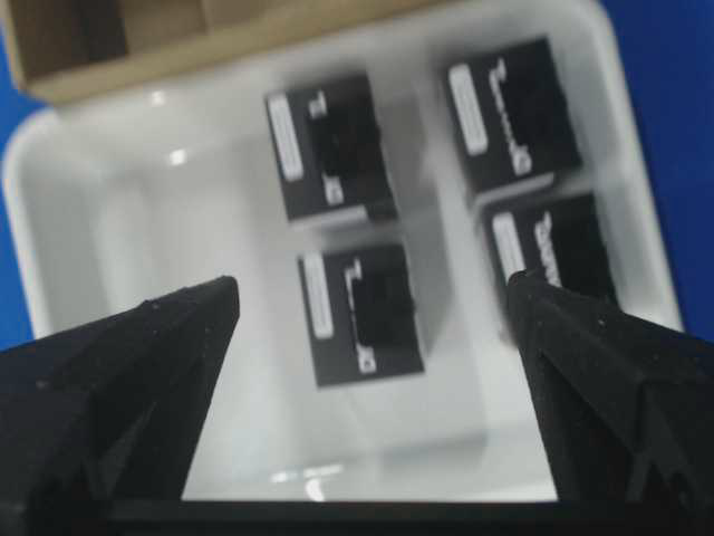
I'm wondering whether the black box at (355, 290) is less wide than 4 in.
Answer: yes
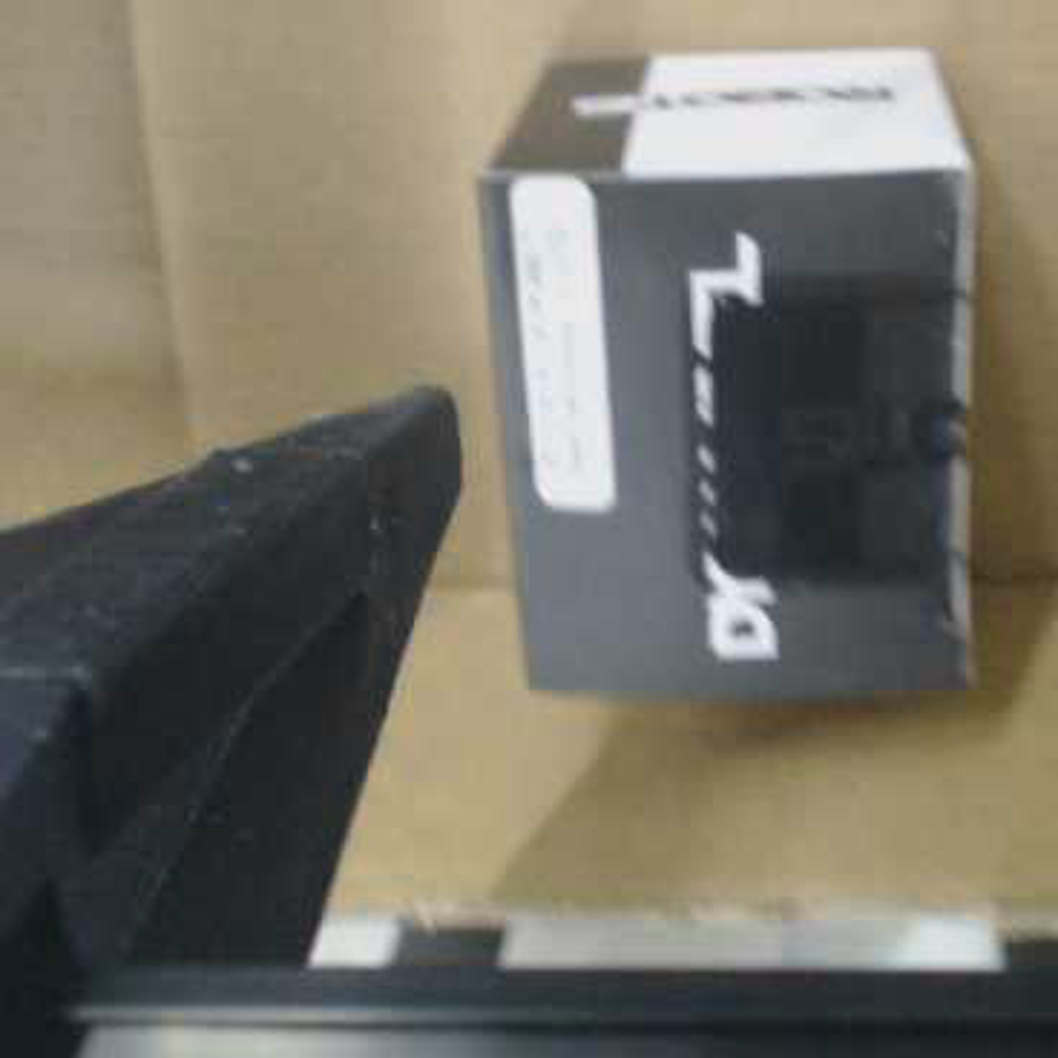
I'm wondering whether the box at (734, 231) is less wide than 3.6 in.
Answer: yes
